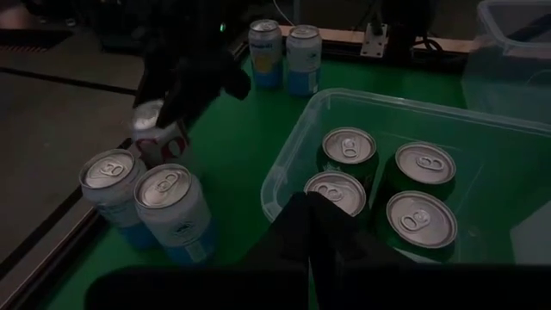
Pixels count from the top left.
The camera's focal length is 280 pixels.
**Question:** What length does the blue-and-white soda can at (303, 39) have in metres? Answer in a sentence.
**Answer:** At its longest, the blue-and-white soda can at (303, 39) measures roughly 0.13 meters.

